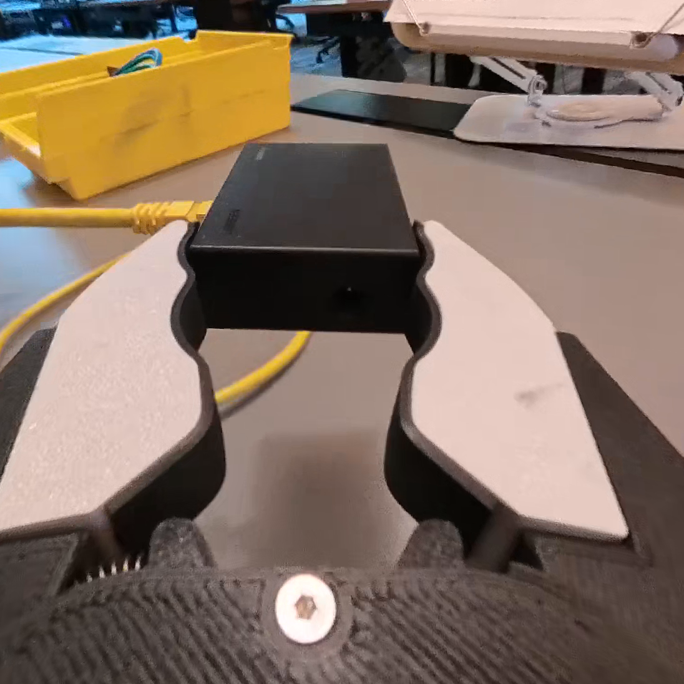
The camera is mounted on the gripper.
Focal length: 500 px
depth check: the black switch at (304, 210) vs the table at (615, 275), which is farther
The table.
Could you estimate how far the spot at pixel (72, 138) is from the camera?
40.6 cm.
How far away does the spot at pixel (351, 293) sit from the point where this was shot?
11.8 cm.
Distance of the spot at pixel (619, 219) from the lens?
34.5 cm.
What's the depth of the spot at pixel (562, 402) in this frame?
8.2 cm.
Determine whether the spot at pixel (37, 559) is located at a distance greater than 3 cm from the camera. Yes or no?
Yes.
